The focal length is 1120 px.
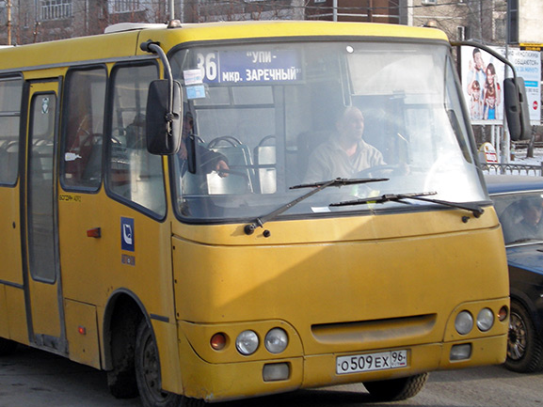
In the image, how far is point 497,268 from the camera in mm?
7286

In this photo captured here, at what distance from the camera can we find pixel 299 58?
7063 mm

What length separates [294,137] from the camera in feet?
22.5

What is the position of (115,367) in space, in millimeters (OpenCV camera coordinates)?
(-1073, 1132, 7719)

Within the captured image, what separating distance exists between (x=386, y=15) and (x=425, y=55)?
67165mm

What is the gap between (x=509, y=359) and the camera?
8.87 m

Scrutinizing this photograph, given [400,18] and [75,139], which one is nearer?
[75,139]

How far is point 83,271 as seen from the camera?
7.83 metres

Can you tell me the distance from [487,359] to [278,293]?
5.15 feet

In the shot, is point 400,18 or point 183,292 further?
point 400,18

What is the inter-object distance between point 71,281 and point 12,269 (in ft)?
3.70

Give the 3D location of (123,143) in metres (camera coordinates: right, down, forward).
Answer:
(-0.98, -0.40, 7.43)

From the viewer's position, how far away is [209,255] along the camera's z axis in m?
6.47

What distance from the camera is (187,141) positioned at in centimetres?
674

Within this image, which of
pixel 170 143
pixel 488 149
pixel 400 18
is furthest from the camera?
pixel 400 18

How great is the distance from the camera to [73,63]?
26.7ft

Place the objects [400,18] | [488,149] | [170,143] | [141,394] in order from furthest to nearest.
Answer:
[400,18]
[488,149]
[141,394]
[170,143]

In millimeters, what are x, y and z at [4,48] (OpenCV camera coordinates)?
(-2275, -1322, 9412)

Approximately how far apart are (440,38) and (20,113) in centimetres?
342

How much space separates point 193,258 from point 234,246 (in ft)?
0.83

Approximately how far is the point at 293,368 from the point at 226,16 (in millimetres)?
54951

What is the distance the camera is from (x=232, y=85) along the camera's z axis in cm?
687

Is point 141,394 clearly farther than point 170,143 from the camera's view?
Yes
